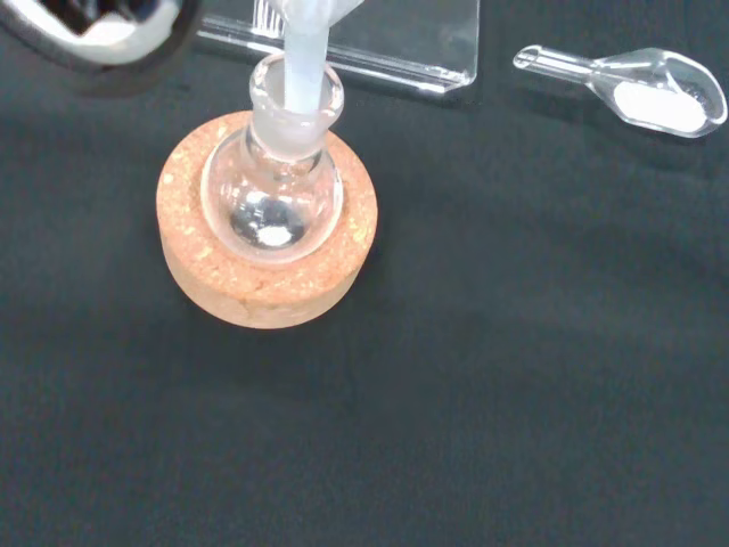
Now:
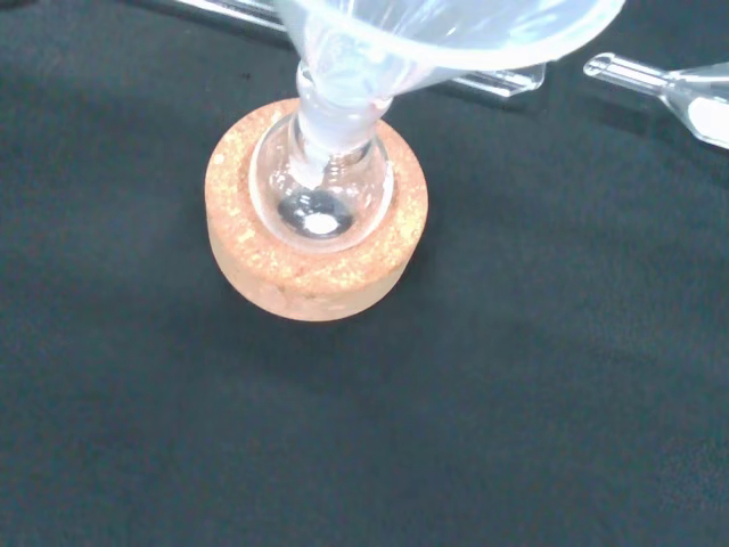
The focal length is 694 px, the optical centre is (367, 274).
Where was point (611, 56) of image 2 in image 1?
[538, 48]
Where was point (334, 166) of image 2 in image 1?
[285, 177]
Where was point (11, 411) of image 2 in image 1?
out of view
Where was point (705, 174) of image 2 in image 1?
[633, 156]
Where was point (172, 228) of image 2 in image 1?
[125, 248]
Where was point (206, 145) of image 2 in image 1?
[149, 163]
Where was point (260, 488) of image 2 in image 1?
[237, 497]
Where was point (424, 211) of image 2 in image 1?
[374, 215]
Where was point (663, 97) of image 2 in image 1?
[590, 84]
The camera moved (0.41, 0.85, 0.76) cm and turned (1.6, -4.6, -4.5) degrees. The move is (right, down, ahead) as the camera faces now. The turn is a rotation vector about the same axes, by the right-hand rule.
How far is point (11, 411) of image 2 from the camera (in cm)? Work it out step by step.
In image 1: out of view, so can't triangulate
Depth ≈ 22.4 cm
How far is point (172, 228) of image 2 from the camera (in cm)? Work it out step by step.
In image 1: (125, 248)
Lens distortion: small
Without the rotation = (125, 248) rotated by (-1.6, 4.6, 4.5) degrees = (188, 251)
Disparity in y = 251 − 228 = 23 px
Pixels from centre = 251 − 274 = -23 px
Depth = (focal length × move down − pixels from centre × move ahead) ÷ disparity = (694 × 0.85 − (-23) × 0.76) ÷ 23 = (589.9 − (-17.48)) ÷ 23 = 607.38 ÷ 23 = 26.4 cm
